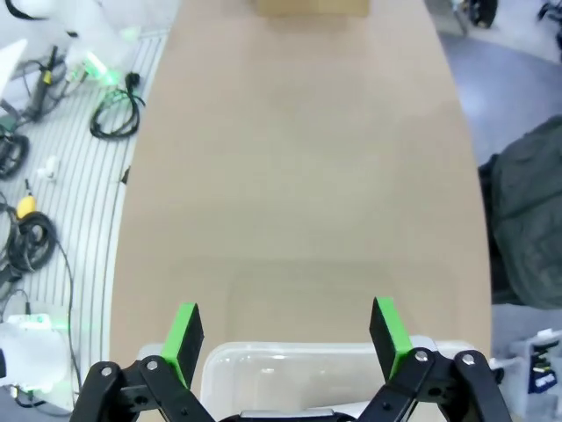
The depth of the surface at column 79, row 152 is 27.3 in.
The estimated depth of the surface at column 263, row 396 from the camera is 15.6 in.
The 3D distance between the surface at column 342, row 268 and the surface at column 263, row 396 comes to 8.4 in.
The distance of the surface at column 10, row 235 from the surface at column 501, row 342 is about 76.1 in.
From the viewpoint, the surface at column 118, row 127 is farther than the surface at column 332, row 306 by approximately 10.8 in.
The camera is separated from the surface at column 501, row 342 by 46.9 in.
